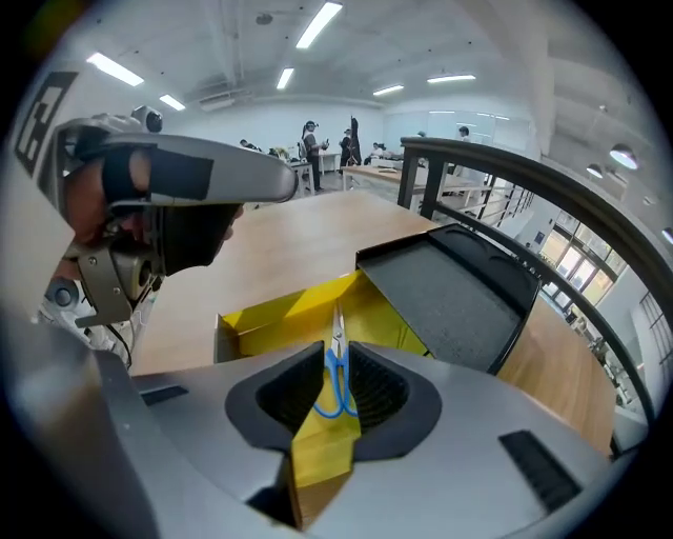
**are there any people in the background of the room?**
yes, a few people are at the far side of the room.

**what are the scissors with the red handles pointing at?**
the handles are blue, not red; they point into the yellow box

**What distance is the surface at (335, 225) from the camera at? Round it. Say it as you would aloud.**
Seventeen inches.

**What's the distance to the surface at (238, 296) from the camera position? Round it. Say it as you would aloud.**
Ten inches.

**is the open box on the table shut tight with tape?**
no, it's open

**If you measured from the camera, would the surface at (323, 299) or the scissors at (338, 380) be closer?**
The scissors at (338, 380).

